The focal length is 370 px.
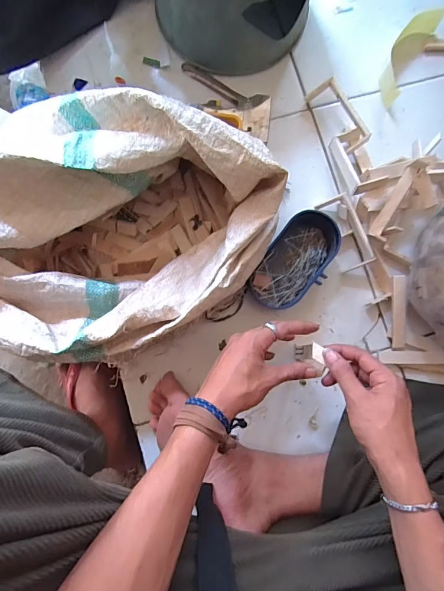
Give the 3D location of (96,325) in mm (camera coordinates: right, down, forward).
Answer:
(-147, 36, 434)

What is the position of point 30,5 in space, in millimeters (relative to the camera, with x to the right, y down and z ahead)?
(-263, -399, 508)

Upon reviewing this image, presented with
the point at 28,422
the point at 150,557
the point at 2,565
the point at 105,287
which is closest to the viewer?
the point at 2,565

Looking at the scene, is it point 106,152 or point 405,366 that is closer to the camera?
point 106,152

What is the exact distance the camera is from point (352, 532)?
394mm

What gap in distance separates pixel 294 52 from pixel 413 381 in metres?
0.555

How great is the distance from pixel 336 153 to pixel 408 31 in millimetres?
231

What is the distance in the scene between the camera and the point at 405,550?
0.340 meters

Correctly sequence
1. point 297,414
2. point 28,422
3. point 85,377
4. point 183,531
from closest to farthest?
point 183,531 → point 28,422 → point 297,414 → point 85,377

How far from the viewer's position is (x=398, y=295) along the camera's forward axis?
0.541 metres

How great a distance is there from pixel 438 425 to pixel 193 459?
1.060ft

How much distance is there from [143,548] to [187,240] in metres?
0.373

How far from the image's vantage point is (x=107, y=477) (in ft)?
1.658

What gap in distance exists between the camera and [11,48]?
20.44 inches

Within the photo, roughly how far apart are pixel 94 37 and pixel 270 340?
0.557m

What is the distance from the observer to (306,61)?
60.6 centimetres

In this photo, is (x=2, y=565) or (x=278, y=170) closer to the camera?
(x=2, y=565)

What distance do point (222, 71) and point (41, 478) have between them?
1.979 feet

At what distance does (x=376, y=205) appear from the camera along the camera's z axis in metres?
0.541

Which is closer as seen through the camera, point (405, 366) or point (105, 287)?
point (105, 287)

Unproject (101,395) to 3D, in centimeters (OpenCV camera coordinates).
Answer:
(-18.1, 15.1, 55.9)

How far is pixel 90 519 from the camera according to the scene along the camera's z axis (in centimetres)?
30.3

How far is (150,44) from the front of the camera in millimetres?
601
